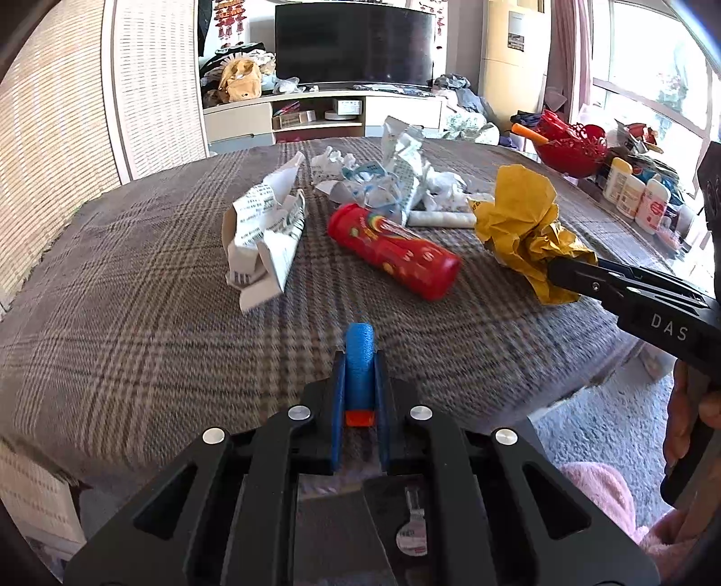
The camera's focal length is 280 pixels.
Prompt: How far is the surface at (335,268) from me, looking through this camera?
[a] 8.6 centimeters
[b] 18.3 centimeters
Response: b

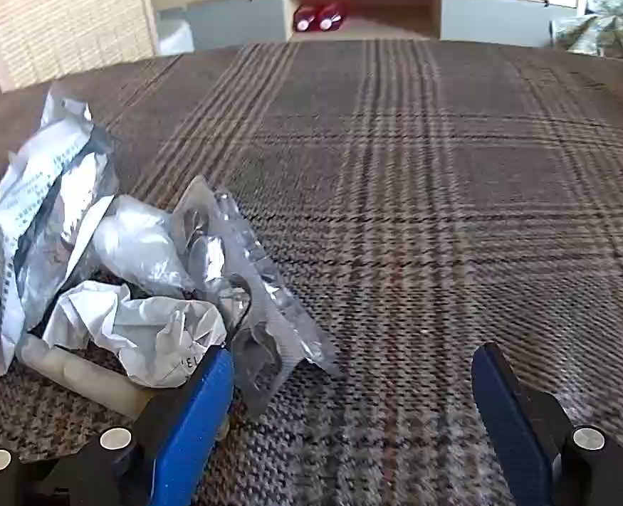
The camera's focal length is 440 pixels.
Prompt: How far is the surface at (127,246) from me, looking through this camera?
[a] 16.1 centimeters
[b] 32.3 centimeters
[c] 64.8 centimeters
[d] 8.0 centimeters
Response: a

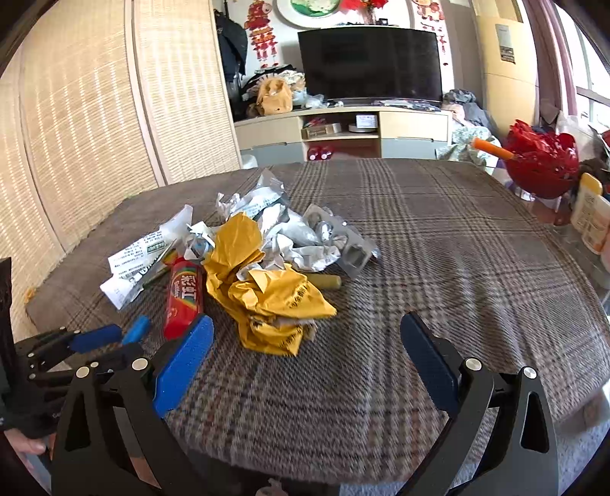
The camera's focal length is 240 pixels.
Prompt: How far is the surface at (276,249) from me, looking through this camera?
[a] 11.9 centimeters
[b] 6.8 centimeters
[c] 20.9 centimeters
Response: c

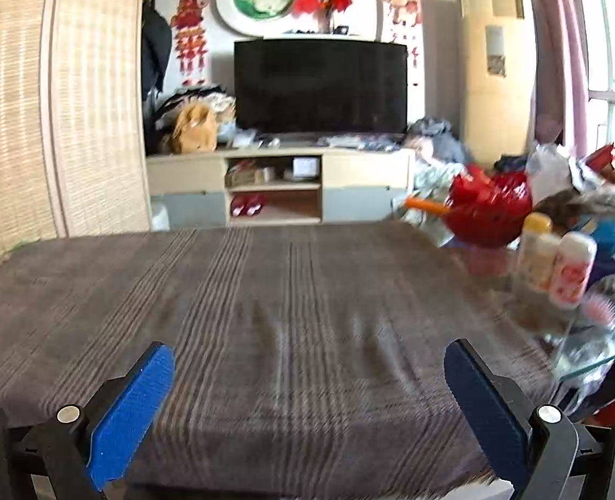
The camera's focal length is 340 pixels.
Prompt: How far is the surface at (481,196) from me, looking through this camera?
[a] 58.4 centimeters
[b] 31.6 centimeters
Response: a

